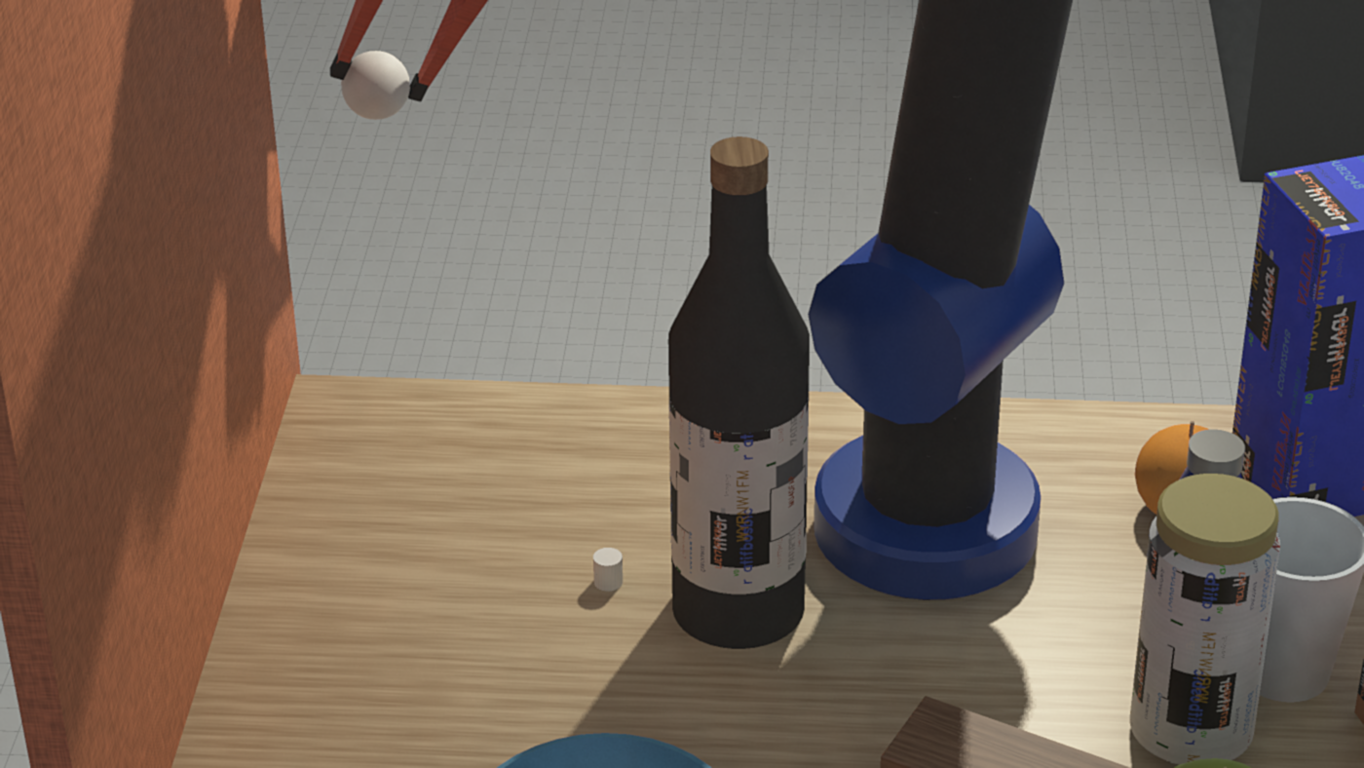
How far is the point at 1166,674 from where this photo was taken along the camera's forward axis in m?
1.48

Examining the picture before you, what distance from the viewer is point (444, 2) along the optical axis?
3653 millimetres

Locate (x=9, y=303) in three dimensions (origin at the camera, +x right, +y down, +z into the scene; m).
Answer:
(-0.286, -0.034, 1.205)

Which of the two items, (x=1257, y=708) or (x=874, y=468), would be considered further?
(x=874, y=468)

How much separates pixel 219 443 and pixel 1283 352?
0.61m

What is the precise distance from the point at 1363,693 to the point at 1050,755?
19.1 cm

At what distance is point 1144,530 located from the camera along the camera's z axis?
1679 millimetres

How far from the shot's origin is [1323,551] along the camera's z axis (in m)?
1.55

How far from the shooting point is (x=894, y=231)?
1530mm

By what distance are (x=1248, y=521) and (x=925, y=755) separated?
0.20m

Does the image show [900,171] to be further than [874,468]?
No

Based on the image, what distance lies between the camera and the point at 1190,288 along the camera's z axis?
10.140 feet

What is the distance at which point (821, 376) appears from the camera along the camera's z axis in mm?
2960

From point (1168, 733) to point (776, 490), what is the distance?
0.24 meters

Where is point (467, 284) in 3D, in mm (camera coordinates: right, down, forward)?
(-235, -109, 3111)

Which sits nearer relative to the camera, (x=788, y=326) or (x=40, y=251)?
(x=40, y=251)

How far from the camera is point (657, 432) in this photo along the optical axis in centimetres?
176.4
